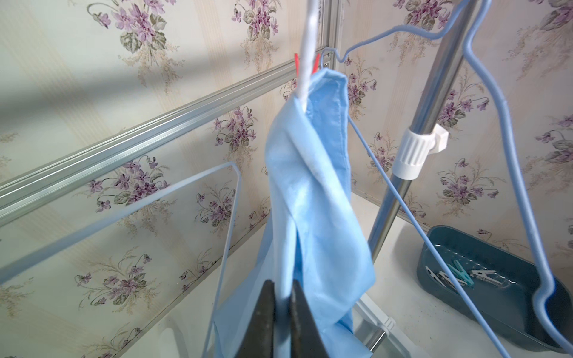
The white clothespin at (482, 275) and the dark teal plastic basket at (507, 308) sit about 64 mm from each other.
